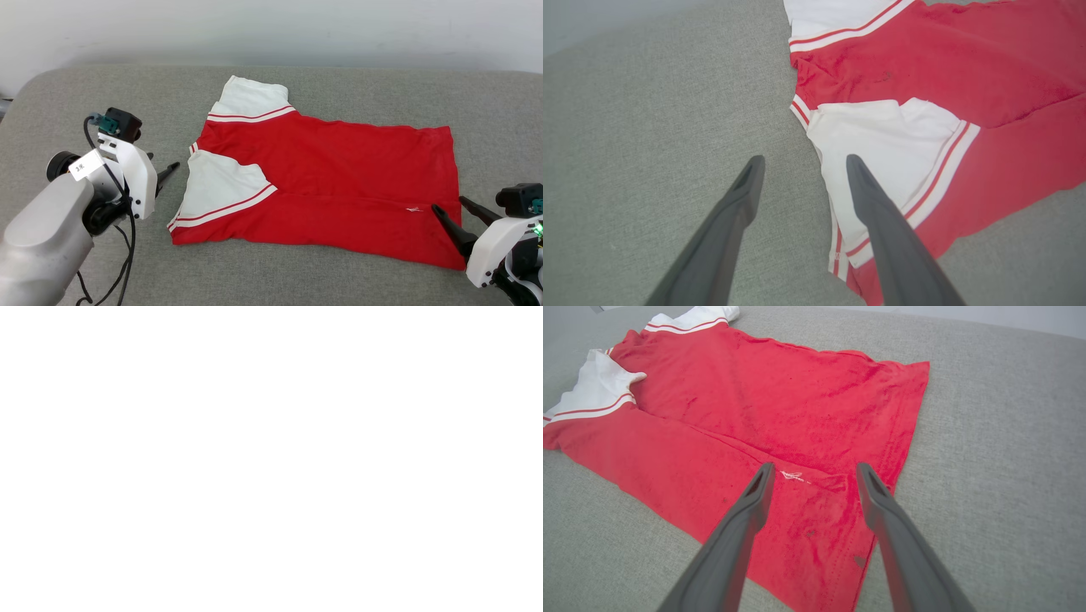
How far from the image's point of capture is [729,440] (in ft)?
0.627

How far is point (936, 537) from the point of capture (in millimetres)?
143

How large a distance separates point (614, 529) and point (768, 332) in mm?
290

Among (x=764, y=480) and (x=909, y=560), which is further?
(x=764, y=480)

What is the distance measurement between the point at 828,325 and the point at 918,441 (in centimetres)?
21.3

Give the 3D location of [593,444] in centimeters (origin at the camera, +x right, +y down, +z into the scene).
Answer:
(-23.9, -1.3, 21.6)

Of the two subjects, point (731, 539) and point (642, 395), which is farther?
point (642, 395)

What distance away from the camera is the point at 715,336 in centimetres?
29.3

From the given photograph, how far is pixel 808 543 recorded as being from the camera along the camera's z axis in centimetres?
14.8

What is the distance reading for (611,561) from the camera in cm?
17.1

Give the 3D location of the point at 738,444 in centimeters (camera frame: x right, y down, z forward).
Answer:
(-6.7, -1.1, 18.7)

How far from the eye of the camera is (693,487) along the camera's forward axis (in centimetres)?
17.6

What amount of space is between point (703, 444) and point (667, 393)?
0.374ft

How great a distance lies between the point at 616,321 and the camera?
414 mm

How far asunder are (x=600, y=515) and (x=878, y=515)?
0.842ft

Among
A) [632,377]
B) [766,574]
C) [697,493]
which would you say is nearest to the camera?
[766,574]

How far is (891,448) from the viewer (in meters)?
0.173

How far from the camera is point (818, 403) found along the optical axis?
0.206 metres

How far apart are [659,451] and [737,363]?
0.455 ft

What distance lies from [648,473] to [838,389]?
198 millimetres

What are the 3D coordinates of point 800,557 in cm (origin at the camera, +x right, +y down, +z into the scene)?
(-0.9, 7.1, 14.5)

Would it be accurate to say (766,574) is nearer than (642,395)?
Yes

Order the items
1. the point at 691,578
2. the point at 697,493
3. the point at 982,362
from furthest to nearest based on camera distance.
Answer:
the point at 982,362 > the point at 697,493 > the point at 691,578
